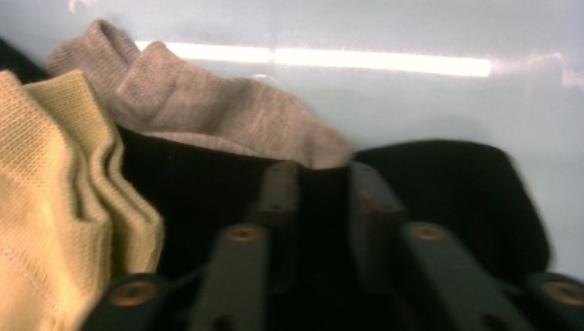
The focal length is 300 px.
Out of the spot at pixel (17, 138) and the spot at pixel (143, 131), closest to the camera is the spot at pixel (17, 138).
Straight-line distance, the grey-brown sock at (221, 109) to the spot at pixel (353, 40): 5.6 cm.
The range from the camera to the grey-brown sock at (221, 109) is 10.3 cm.
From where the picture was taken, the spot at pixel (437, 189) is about 9.7 cm away.
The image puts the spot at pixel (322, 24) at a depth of 11.3 cm.
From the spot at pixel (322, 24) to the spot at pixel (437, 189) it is 7.3 cm.
